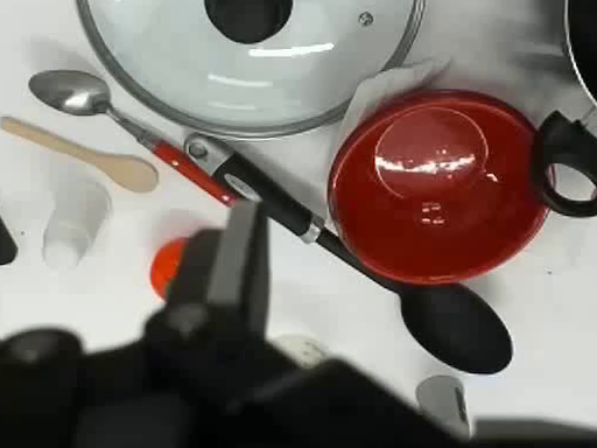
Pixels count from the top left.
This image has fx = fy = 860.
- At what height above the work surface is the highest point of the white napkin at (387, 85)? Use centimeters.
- 1.8 cm
